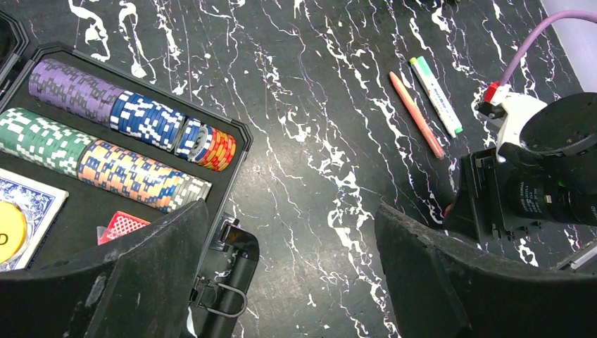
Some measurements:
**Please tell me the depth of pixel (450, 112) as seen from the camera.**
43.2 centimetres

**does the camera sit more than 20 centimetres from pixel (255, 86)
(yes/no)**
yes

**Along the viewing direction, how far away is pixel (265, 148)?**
36.4 centimetres

